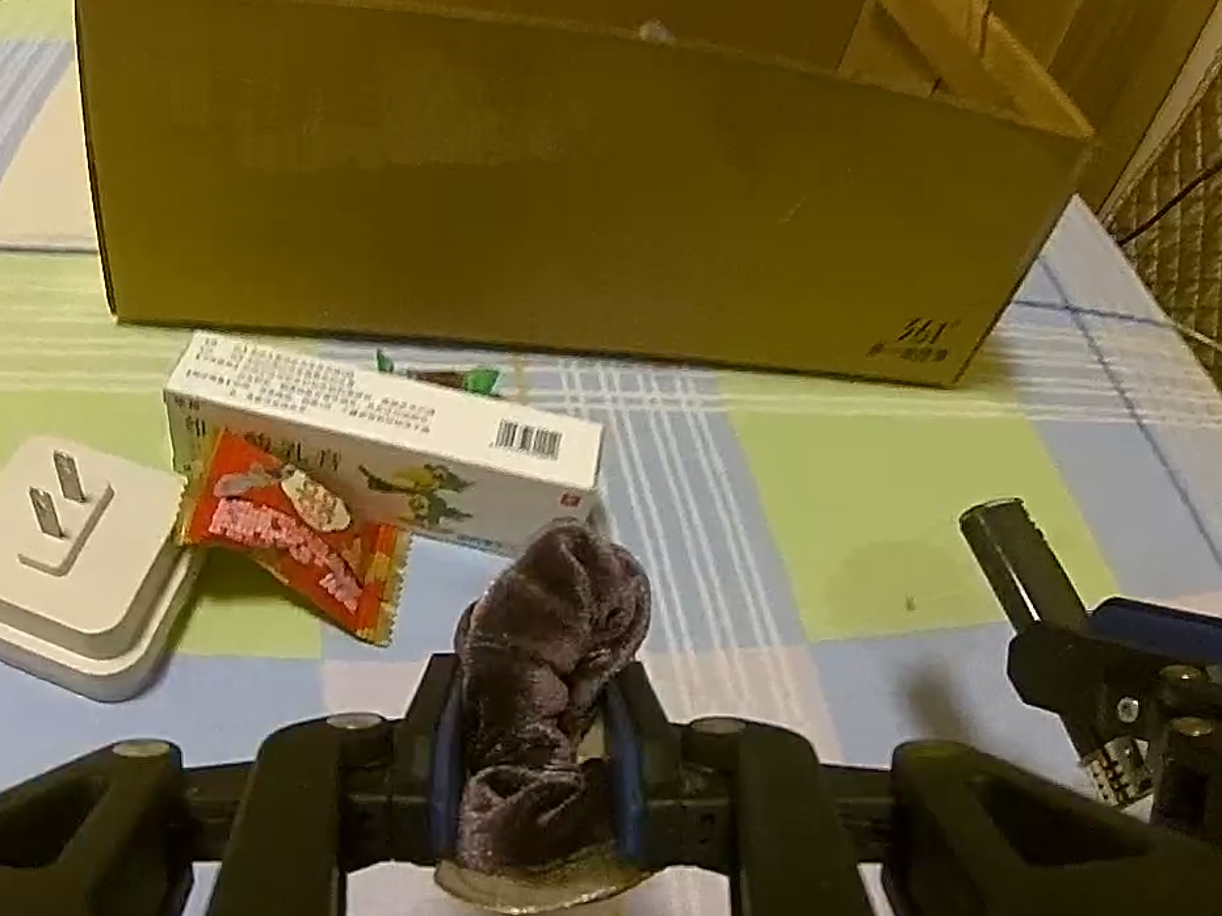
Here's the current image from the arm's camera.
If this photo were rotated a quarter turn counterclockwise, would the red snack packet at pixel 288,536 end up above or below the dark purple velvet scrunchie at pixel 550,660? Format: JSON

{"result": "below"}

Asked to hand over the right-hand one of the two as seen in the picture, which would you give, the red snack packet at pixel 288,536 or the white plug adapter at pixel 64,588? Format: JSON

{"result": "the red snack packet"}

If the frame were rotated by one half-turn, where would the dark purple velvet scrunchie at pixel 550,660 sit relative to the white plug adapter at pixel 64,588, right or left? Format: JSON

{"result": "left"}

If the camera faces along -z, as in OpenGL, which would have the larger z coordinate, the dark purple velvet scrunchie at pixel 550,660 or the white plug adapter at pixel 64,588? Format: JSON

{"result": "the dark purple velvet scrunchie"}

